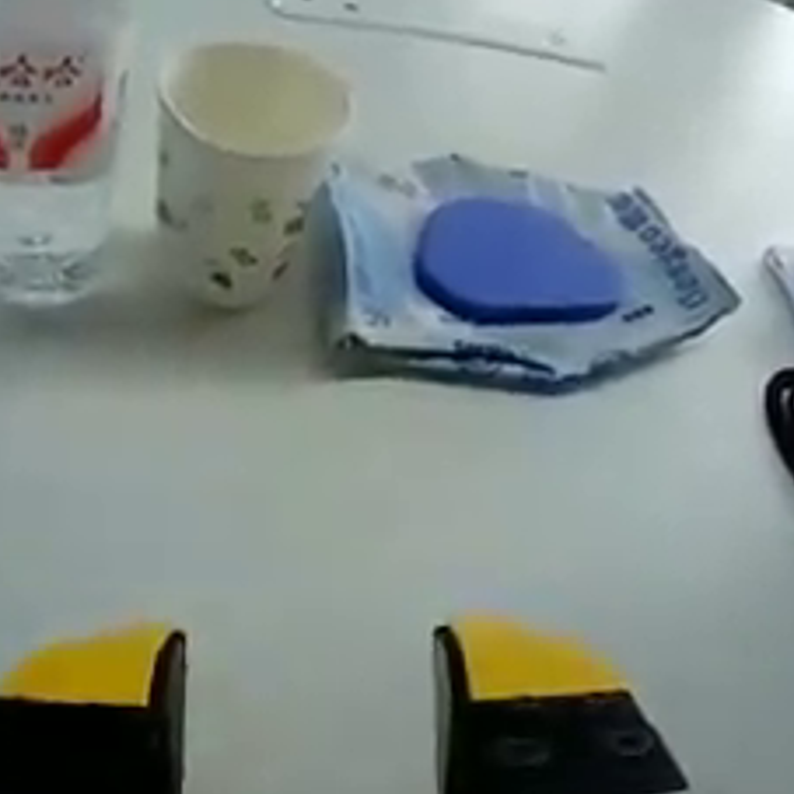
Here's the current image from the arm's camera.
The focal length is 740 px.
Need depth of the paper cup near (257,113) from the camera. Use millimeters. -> Roughly 268 millimeters from the viewpoint.
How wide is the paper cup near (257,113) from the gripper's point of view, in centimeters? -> My estimate is 5.3 centimeters.
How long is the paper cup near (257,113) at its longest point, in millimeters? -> I'd guess 97 millimeters.
